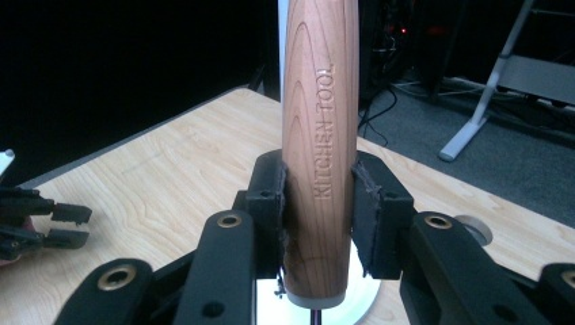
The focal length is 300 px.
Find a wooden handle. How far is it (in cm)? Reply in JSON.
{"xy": [322, 46], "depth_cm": 8.4}
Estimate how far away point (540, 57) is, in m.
1.358
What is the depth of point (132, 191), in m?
0.464
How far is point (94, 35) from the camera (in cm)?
104.4
